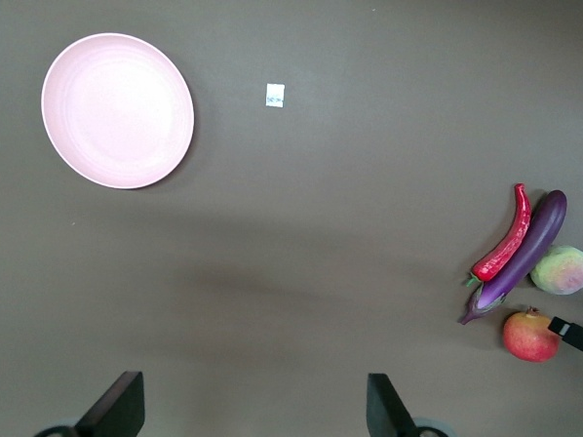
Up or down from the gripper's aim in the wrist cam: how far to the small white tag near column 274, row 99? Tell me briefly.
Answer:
A correction of 22.4 centimetres up.
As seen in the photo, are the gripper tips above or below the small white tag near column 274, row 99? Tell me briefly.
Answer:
In the photo, the gripper tips are below the small white tag near column 274, row 99.
